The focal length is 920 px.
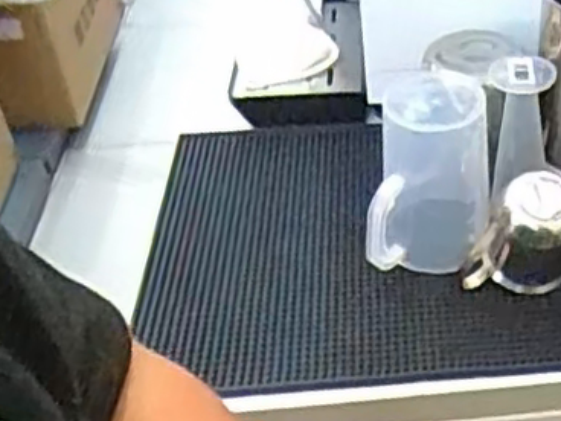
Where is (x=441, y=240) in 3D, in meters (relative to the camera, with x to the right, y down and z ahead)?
(0.125, 0.024, 0.712)

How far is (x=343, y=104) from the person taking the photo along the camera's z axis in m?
0.866

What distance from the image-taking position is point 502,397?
24.97 inches

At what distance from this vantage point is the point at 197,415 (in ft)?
1.210

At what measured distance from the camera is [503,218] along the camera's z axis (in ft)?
2.139

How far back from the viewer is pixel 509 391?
2.070 ft

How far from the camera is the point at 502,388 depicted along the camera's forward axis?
63.1cm

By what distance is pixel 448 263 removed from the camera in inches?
27.86

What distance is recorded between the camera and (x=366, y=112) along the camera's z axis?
0.859 m

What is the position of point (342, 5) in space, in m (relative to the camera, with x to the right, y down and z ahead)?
(0.065, -0.220, 0.978)

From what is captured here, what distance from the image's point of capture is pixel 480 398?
0.636m
